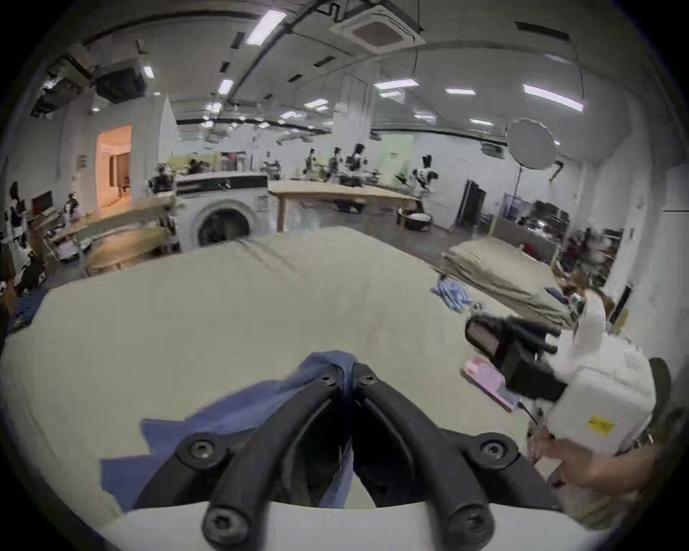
Measure the surface at (517, 224) to the surface at (445, 315), straight line. Roughly is fine. Spell it out. One hundred twenty-two inches
How far is the surface at (172, 349) from where the picture was taken? Roughly is fine. Spell it out. Twelve inches
What's the distance to the surface at (517, 224) from the camera position? Roughly is fine. Spell it out. Ninety-two inches
closest to cam between the surface at (186, 271) and the surface at (406, 227)? The surface at (186, 271)
